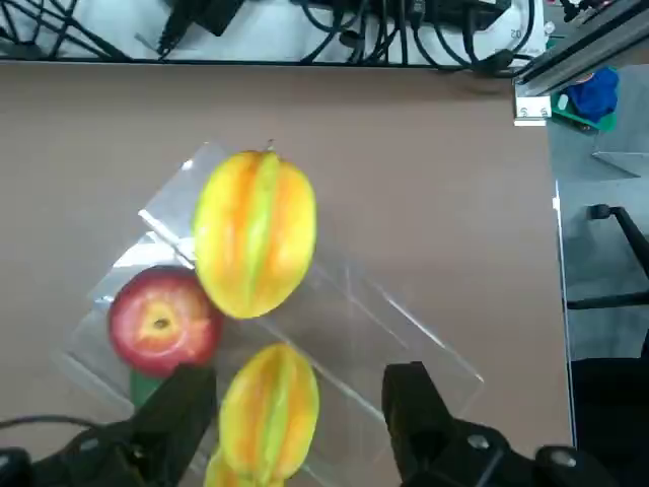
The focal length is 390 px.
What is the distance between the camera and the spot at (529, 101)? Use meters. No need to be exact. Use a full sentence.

The spot at (529, 101) appears at a camera distance of 0.50 m.

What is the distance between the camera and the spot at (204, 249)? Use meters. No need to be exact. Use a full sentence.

The spot at (204, 249) appears at a camera distance of 0.22 m.

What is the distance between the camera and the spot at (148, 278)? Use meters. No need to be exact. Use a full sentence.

The spot at (148, 278) appears at a camera distance of 0.26 m.

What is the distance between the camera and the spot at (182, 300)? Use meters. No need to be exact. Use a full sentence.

The spot at (182, 300) appears at a camera distance of 0.26 m.

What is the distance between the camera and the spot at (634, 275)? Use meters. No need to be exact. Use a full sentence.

The spot at (634, 275) appears at a camera distance of 1.48 m.

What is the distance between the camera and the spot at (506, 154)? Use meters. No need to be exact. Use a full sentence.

The spot at (506, 154) appears at a camera distance of 0.50 m.

